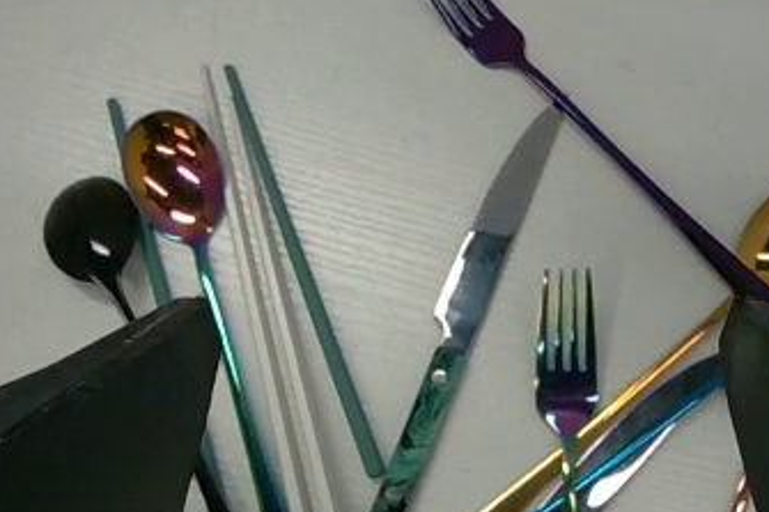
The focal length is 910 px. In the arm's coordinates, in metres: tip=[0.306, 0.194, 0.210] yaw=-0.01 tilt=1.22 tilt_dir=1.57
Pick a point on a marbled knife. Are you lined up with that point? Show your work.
Marbled knife: at (462, 311)
Where the gripper would land, going straight down: (489, 443)
Offset right in the image ≈ -0.010 m
Offset up in the image ≈ 0.050 m
Image right, in the arm's axes = (cos(yaw), sin(yaw)) = (cos(-0.01), sin(-0.01)) = (1.000, -0.010)
Image up, in the arm's axes = (-sin(yaw), cos(yaw)) = (0.010, 1.000)
Move = offset right × image right + offset up × image up = -0.010 × (1.000, -0.010) + 0.050 × (0.010, 1.000) = (-0.009, 0.050) m
New position = tip + move = (0.306, 0.194) + (-0.009, 0.050) = (0.297, 0.244) m
Distance to move = √((-0.009)² + 0.050²) = 0.051 m
Lined up (within 0.02 m)? 0.051 ≥ 0.02, so no
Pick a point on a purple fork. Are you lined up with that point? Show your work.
Purple fork: at (494, 42)
Where the gripper would land, going straight down: (489, 443)
Offset right in the image ≈ 0.003 m
Offset up in the image ≈ 0.169 m
Image right, in the arm's axes = (cos(yaw), sin(yaw)) = (cos(-0.01), sin(-0.01)) = (1.000, -0.010)
Image up, in the arm's axes = (-sin(yaw), cos(yaw)) = (0.010, 1.000)
Move = offset right × image right + offset up × image up = 0.003 × (1.000, -0.010) + 0.169 × (0.010, 1.000) = (0.005, 0.169) m
New position = tip + move = (0.306, 0.194) + (0.005, 0.169) = (0.311, 0.363) m
Distance to move = √(0.005² + 0.169²) = 0.169 m
Lined up (within 0.02 m)? 0.169 ≥ 0.02, so no
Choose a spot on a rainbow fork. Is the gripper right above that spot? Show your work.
Rainbow fork: at (568, 359)
Where the gripper would land, going straight down: (489, 443)
Offset right in the image ≈ 0.030 m
Offset up in the image ≈ 0.030 m
Image right, in the arm's axes = (cos(yaw), sin(yaw)) = (cos(-0.01), sin(-0.01)) = (1.000, -0.010)
Image up, in the arm's axes = (-sin(yaw), cos(yaw)) = (0.010, 1.000)
Move = offset right × image right + offset up × image up = 0.030 × (1.000, -0.010) + 0.030 × (0.010, 1.000) = (0.030, 0.030) m
New position = tip + move = (0.306, 0.194) + (0.030, 0.030) = (0.336, 0.224) m
Distance to move = √(0.030² + 0.030²) = 0.042 m
Lined up (within 0.02 m)? 0.042 ≥ 0.02, so no
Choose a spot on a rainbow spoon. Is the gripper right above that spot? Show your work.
Rainbow spoon: at (173, 171)
Where the gripper would land, going straight down: (489, 443)
Offset right in the image ≈ -0.125 m
Offset up in the image ≈ 0.103 m
Image right, in the arm's axes = (cos(yaw), sin(yaw)) = (cos(-0.01), sin(-0.01)) = (1.000, -0.010)
Image up, in the arm's axes = (-sin(yaw), cos(yaw)) = (0.010, 1.000)
Move = offset right × image right + offset up × image up = -0.125 × (1.000, -0.010) + 0.103 × (0.010, 1.000) = (-0.124, 0.104) m
New position = tip + move = (0.306, 0.194) + (-0.124, 0.104) = (0.182, 0.298) m
Distance to move = √((-0.124)² + 0.104²) = 0.162 m
Lined up (within 0.02 m)? 0.162 ≥ 0.02, so no
